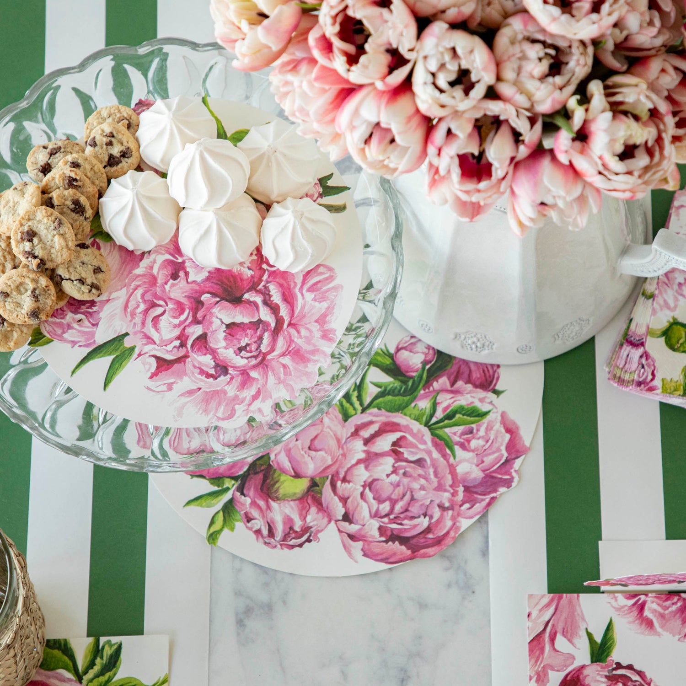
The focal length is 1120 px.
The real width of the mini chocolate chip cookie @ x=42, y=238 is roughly 1.6 inches.
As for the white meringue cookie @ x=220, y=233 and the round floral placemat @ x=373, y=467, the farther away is the round floral placemat.
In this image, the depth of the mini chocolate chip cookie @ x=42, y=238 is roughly 28.5 inches.
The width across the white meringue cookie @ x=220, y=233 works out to 2.2 inches.
